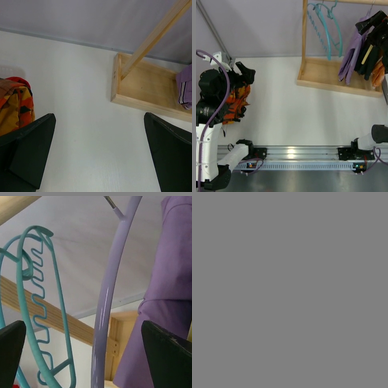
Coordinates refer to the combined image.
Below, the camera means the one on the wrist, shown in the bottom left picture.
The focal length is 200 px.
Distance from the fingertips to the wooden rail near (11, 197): 11.7 cm.
